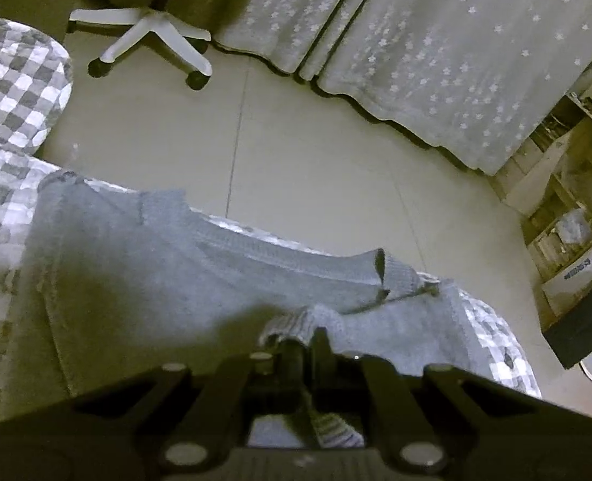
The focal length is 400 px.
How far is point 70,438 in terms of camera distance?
6.5 cm

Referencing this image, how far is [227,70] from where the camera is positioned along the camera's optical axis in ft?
4.672

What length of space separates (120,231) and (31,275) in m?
0.054

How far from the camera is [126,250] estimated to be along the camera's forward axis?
0.604 ft

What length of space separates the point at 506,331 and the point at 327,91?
1.491 metres

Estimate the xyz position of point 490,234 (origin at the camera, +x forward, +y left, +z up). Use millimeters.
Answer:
(1645, -861, 28)

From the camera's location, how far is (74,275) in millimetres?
156

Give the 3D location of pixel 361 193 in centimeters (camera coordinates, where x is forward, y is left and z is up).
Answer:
(129.5, -21.2, 15.1)

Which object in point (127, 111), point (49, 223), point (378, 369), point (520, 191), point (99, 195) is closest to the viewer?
point (378, 369)

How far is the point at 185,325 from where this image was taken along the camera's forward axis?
0.580 feet

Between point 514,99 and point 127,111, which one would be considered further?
point 514,99

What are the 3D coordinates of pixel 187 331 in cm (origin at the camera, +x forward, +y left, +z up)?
(17.5, 4.9, -4.1)

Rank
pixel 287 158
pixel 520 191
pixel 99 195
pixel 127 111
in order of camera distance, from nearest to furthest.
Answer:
1. pixel 99 195
2. pixel 127 111
3. pixel 287 158
4. pixel 520 191

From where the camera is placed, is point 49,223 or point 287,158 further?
point 287,158

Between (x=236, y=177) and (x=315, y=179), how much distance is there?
0.936 feet

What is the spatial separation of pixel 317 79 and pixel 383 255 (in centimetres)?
151.6

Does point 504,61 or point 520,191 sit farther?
point 520,191

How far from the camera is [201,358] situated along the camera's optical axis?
169 mm

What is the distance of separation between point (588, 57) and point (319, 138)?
1548mm

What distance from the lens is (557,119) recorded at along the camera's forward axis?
5.941 feet

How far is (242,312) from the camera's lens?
202mm

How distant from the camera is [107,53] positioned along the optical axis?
0.986m

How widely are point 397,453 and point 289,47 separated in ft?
5.543
